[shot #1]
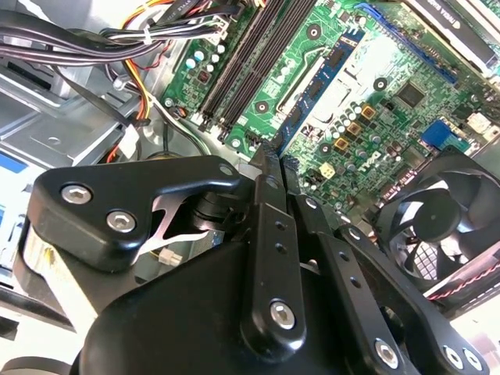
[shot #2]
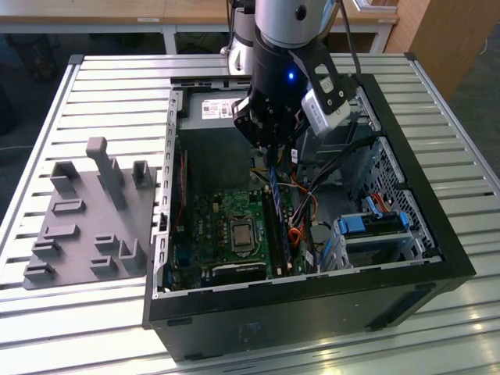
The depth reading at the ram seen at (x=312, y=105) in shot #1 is 18.0 centimeters.
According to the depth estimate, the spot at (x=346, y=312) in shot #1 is 7.3 centimeters from the camera.
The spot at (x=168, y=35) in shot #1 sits 19.7 centimeters from the camera.
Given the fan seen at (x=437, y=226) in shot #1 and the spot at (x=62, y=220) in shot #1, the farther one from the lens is the fan seen at (x=437, y=226) in shot #1.
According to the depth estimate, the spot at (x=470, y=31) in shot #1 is 18.5 centimeters from the camera.
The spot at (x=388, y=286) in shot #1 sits 9.9 centimeters from the camera.
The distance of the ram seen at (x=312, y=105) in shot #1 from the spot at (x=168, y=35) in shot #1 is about 10.3 centimeters.
